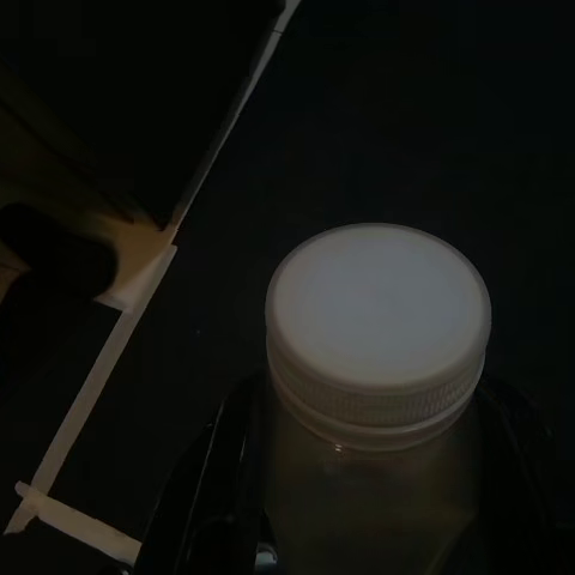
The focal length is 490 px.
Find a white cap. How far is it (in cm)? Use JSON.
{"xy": [375, 319], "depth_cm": 7.2}
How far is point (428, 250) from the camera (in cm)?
8.4
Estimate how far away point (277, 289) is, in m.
0.077
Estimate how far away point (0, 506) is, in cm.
40.6
